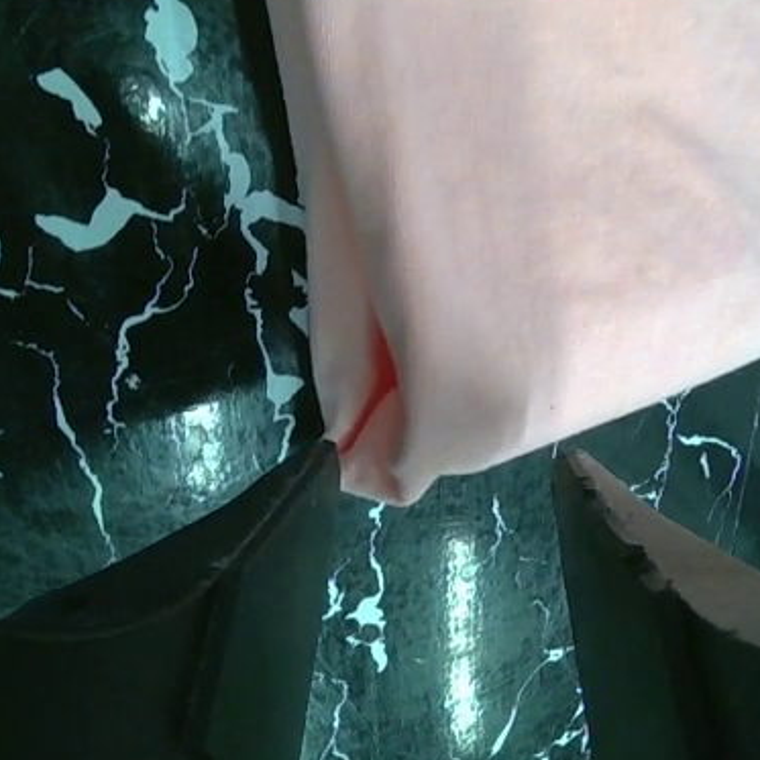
Input: Estimate the distance between the fingertips and the cloth seen at (640,131). Use cm. Answer in JSON.
Output: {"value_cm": 8}
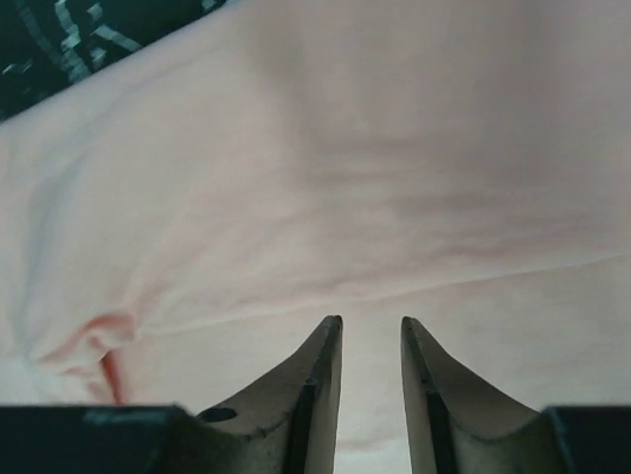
Input: Estimate the distance between the fingertips and the fabric seen at (503,161). Use cm. Answer in JSON.
Output: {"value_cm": 8}
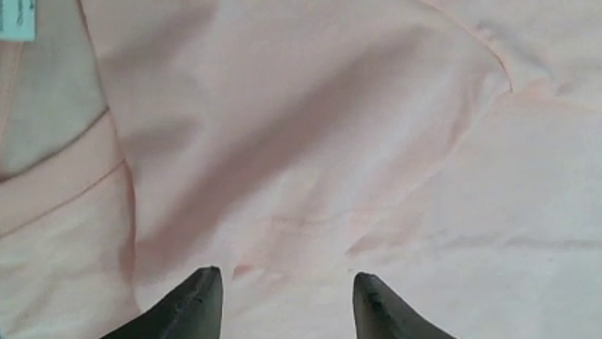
Input: Estimate the distance between the fingertips and the salmon t-shirt seen at (459,76). Use cm. Answer in JSON.
Output: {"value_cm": 19}
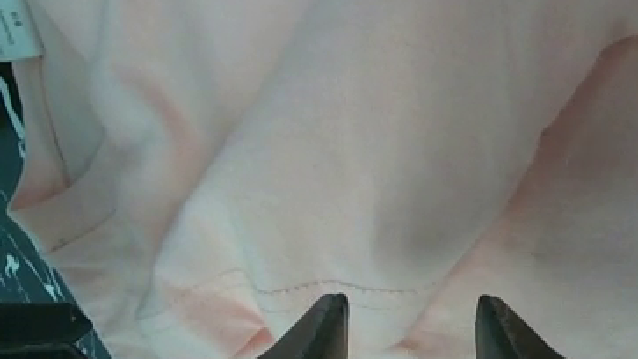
Input: Estimate the distance between the fingertips and the fabric seen at (609,62). Use cm. Answer in JSON.
Output: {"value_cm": 7}
